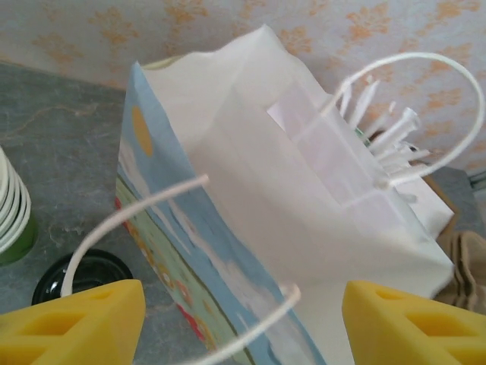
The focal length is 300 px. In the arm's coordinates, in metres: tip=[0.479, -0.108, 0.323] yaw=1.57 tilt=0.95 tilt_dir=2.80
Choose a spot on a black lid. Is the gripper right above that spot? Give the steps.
Black lid: pixel (100, 268)
Going straight down, the gripper lands at: (136, 312)
Error right in the image: about -0.046 m
Error up in the image: about 0.041 m
Image right, in the arm's axes = (cos(yaw), sin(yaw)) = (cos(1.57), sin(1.57)) = (0.001, 1.000)
Image up, in the arm's axes = (-sin(yaw), cos(yaw)) = (-1.000, 0.001)
Move = error right * image right + error up * image up = -0.046 * (0.001, 1.000) + 0.041 * (-1.000, 0.001) = (-0.041, -0.046) m
New position = tip + move = (0.479, -0.108) + (-0.041, -0.046) = (0.438, -0.154) m
Distance to move = sqrt((-0.041)^2 + (-0.046)^2) = 0.062 m
Lined up (within 0.02 m)? 0.062 >= 0.02, so no
